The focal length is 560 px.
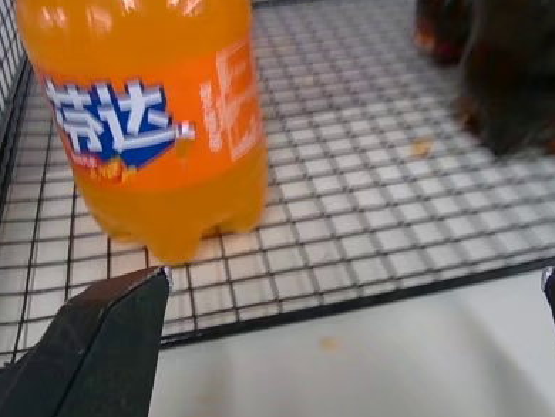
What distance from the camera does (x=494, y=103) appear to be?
212 millimetres

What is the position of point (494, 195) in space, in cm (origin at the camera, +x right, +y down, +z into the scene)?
(8.4, -0.5, 21.4)

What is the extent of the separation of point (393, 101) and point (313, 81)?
45 millimetres

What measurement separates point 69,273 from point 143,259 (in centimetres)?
2.5

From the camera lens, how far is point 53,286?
0.190 meters

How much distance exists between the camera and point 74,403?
65 millimetres

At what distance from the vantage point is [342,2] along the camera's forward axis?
0.376 meters

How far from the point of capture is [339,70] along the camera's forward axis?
30.5 cm

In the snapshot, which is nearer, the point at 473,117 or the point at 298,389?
the point at 298,389

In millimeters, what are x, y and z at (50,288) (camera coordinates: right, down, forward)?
(-75, 27, 189)

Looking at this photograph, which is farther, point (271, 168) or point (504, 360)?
point (271, 168)

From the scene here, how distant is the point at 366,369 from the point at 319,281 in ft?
0.123

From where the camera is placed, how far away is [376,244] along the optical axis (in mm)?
196

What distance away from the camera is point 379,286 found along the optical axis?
0.180 meters

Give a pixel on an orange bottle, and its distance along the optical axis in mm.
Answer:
(143, 86), 152 mm

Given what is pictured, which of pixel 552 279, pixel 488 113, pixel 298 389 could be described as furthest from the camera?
pixel 488 113

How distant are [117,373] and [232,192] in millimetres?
110

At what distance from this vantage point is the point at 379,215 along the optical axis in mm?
208
